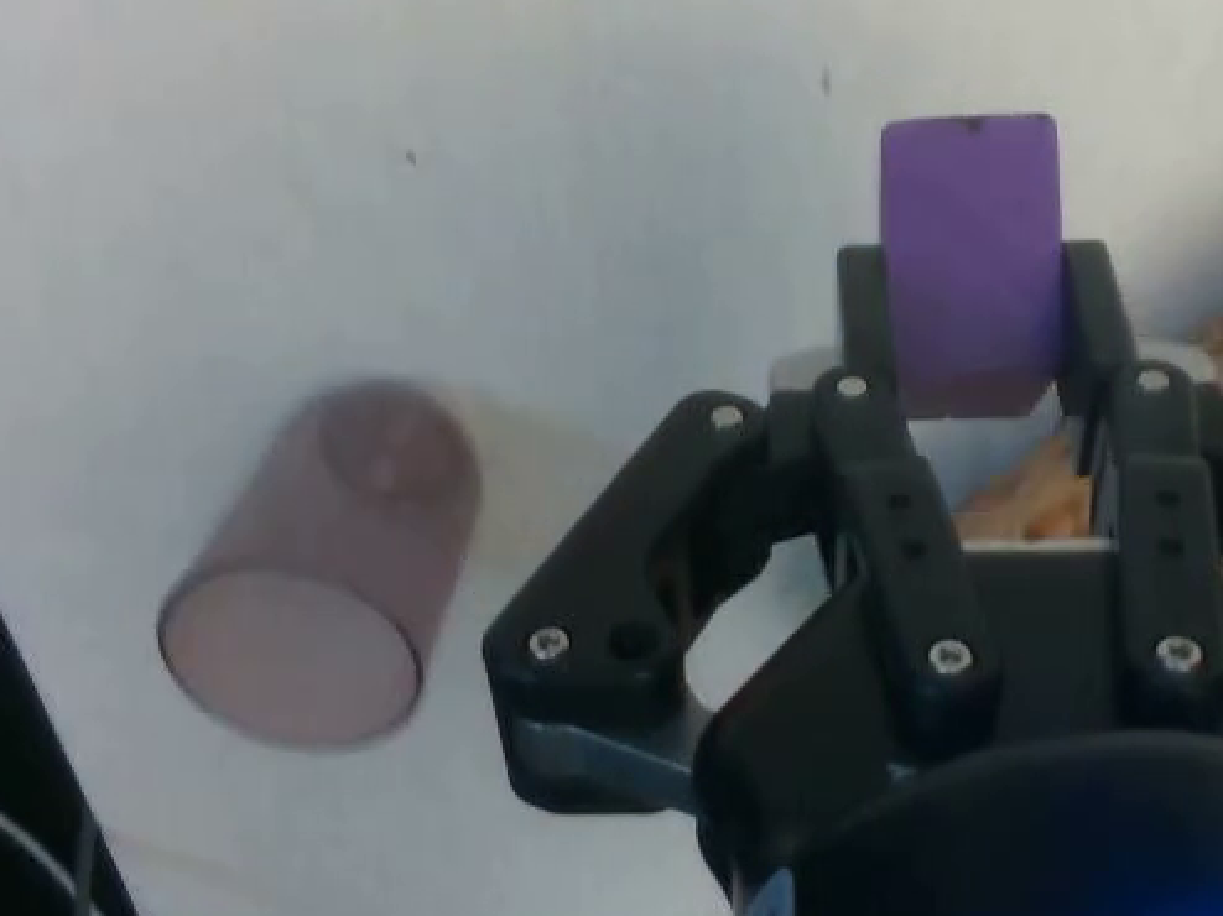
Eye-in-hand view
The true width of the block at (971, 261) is 2.5 centimeters.
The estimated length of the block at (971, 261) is 4.3 centimeters.
